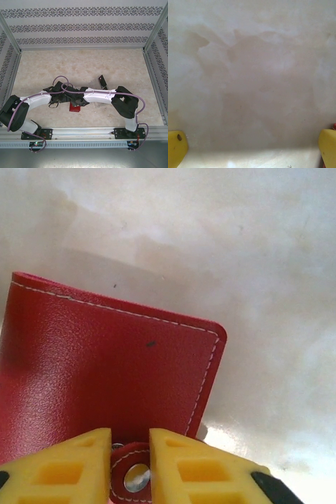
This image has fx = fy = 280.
- forward gap from fingertips along the gripper's pointing direction to the card holder at [99, 369]: 0.9 cm
- EE-frame vertical error the card holder at [99, 369]: Up: 2.3 cm
- the card holder at [99, 369] horizontal offset from tool tip: Left: 1.0 cm
